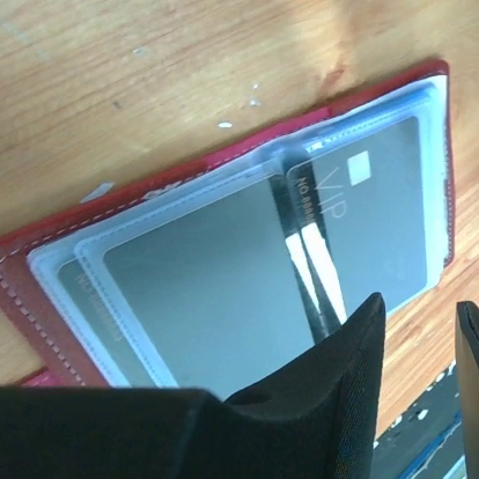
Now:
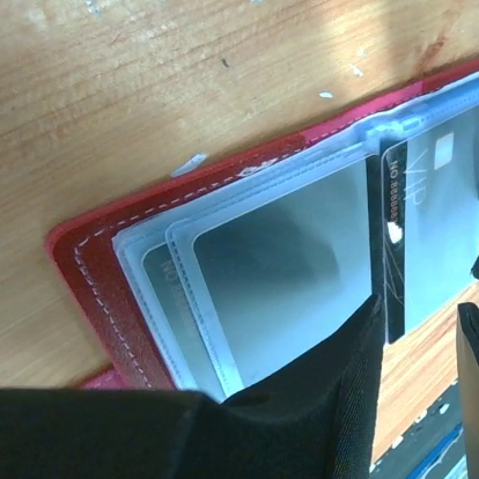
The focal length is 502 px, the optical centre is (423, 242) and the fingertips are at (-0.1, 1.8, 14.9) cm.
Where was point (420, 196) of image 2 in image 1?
[340, 209]
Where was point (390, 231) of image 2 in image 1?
[308, 242]
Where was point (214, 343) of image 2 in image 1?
[140, 345]
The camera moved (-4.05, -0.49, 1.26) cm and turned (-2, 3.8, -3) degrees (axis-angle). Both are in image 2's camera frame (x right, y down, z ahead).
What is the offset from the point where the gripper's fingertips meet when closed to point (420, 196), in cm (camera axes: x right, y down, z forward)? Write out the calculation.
In image 1: (340, 209)
Lens distortion: small
Without the rotation = (340, 209) rotated by (2, -3.8, 3) degrees = (307, 186)
Shift in x = 307 - 420 = -113 px
Pixels from centre = 307 - 423 = -116 px
Depth = (focal length * move right - pixels from centre * move ahead) / shift = (502 * (-4.05) - (-116) * 1.26) / (-113) = (-2033.1 - (-146.16)) / (-113) = -1886.94 / (-113) = 16.7 cm
Right of the camera = (x - centre x) * depth / focal length = (420 - 423) * 16.7 / 502 = -0.1 cm
Down from the camera = (y - centre y) * depth / focal length = (196 - 242) * 16.7 / 502 = -1.5 cm
From the fingertips = (right, down, depth) - fingertips = (-0.1, -1.5, 16.7) - (-0.1, 1.8, 14.9) = (0.0, -3.3, 1.8) cm
Is that point where the fingertips would close? no
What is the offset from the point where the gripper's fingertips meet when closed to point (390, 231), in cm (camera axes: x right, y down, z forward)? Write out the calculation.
In image 1: (308, 242)
Lens distortion: small
Without the rotation = (308, 242) rotated by (2, -3.8, 3) degrees = (273, 217)
Shift in x = 273 - 390 = -117 px
Pixels from centre = 273 - 423 = -150 px
Depth = (focal length * move right - pixels from centre * move ahead) / shift = (502 * (-4.05) - (-150) * 1.26) / (-117) = (-2033.1 - (-189)) / (-117) = -1844.1 / (-117) = 15.8 cm
Right of the camera = (x - centre x) * depth / focal length = (390 - 423) * 15.8 / 502 = -1.0 cm
Down from the camera = (y - centre y) * depth / focal length = (231 - 242) * 15.8 / 502 = -0.3 cm
From the fingertips = (right, down, depth) - fingertips = (-1.0, -0.3, 15.8) - (-0.1, 1.8, 14.9) = (-0.9, -2.1, 0.9) cm
Is that point where the fingertips would close? no
